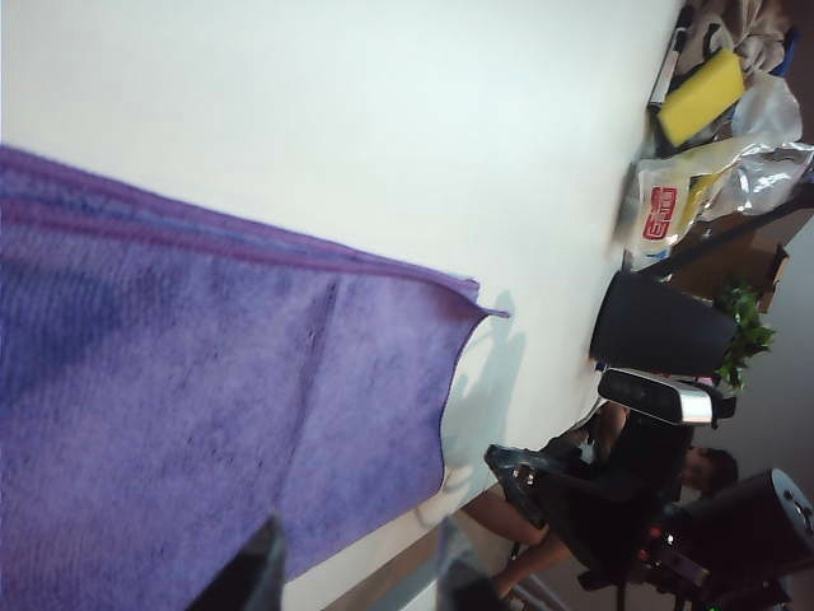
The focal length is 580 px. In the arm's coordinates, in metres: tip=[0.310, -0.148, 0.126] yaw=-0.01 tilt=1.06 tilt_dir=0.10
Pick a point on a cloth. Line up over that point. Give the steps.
Cloth: pixel (192, 421)
Going straight down, the gripper lands at: (41, 385)
Gap right in the image ~ 0.041 m
Gap up in the image ~ -0.036 m
Image right, in the arm's axes = (cos(yaw), sin(yaw)) = (cos(-0.01), sin(-0.01)) = (1.000, -0.010)
Image up, in the arm's axes = (-sin(yaw), cos(yaw)) = (0.010, 1.000)
Move = gap right * image right + gap up * image up = 0.041 * (1.000, -0.010) + (-0.036) * (0.010, 1.000) = (0.041, -0.036) m
Goal = tip + move = (0.310, -0.148) + (0.041, -0.036) = (0.351, -0.184) m
Distance to move = sqrt(0.041**2 + (-0.036)**2) = 0.055 m
Already lined up (within 0.02 m)? 0.055 >= 0.02, so no
